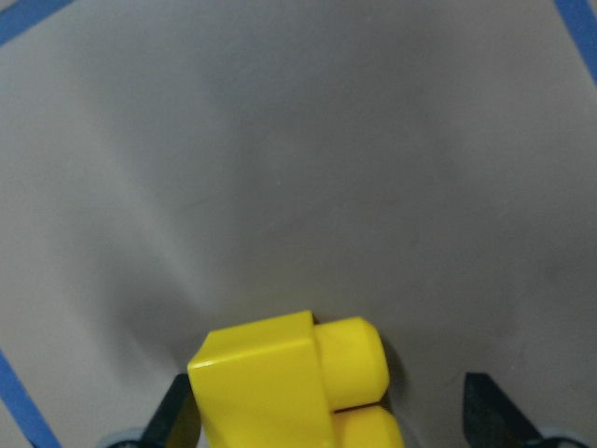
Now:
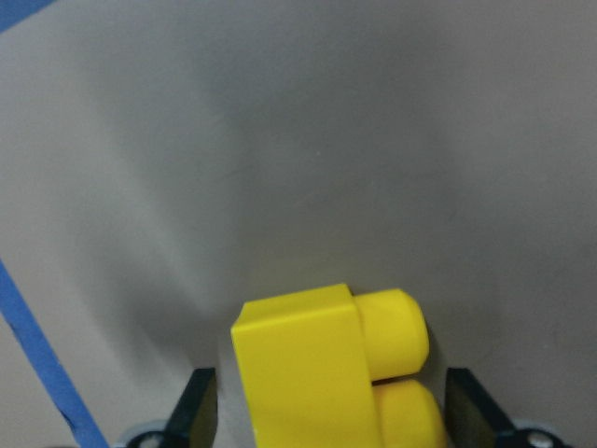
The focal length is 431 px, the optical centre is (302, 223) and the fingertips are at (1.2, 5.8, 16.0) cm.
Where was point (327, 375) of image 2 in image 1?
[285, 406]
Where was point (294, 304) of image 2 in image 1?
[255, 334]
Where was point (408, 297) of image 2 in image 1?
[367, 325]
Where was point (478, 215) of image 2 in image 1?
[440, 238]
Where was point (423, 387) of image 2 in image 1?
[388, 415]
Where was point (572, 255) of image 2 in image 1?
[537, 277]
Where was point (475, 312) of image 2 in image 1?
[439, 336]
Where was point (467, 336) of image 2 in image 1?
[433, 360]
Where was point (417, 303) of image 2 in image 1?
[376, 332]
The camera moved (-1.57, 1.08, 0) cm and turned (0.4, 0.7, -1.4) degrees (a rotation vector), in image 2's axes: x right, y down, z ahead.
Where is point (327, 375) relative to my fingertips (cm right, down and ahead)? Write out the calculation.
Same point in image 1: (285, 406)
Lens distortion: small
Corrected for the turn = (285, 406) rotated by (-0.4, -0.7, 1.4) degrees = (275, 409)
Disparity in x = 275 - 327 = -52 px
Pixels from centre = 275 - 302 = -27 px
Depth = (focal length × move right - pixels from centre × move ahead) / disparity = (431 × (-1.57) - (-27) × 0) / (-52) = (-676.67 - 0) / (-52) = -676.67 / (-52) = 13.0 cm
Right of the camera = (x - centre x) × depth / focal length = (327 - 302) × 13.0 / 431 = 0.8 cm
Down from the camera = (y - centre y) × depth / focal length = (375 - 223) × 13.0 / 431 = 4.6 cm
From the fingertips = (right, down, depth) - fingertips = (0.8, 4.6, 13.0) - (1.2, 5.8, 16.0) = (-0.4, -1.2, -3.0) cm
Would closing now pinch that exact spot? maybe
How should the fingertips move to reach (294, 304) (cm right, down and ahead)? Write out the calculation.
Same point in image 1: (255, 334)
Lens distortion: small
Corrected for the turn = (255, 334) rotated by (-0.4, -0.7, 1.4) degrees = (247, 336)
Disparity in x = 247 - 294 = -47 px
Pixels from centre = 247 - 302 = -55 px
Depth = (focal length × move right - pixels from centre × move ahead) / disparity = (431 × (-1.57) - (-55) × 0) / (-47) = (-676.67 - 0) / (-47) = -676.67 / (-47) = 14.4 cm
Right of the camera = (x - centre x) × depth / focal length = (294 - 302) × 14.4 / 431 = -0.3 cm
Down from the camera = (y - centre y) × depth / focal length = (304 - 223) × 14.4 / 431 = 2.7 cm
From the fingertips = (right, down, depth) - fingertips = (-0.3, 2.7, 14.4) - (1.2, 5.8, 16.0) = (-1.5, -3.1, -1.6) cm
Would closing now pinch that exact spot? no
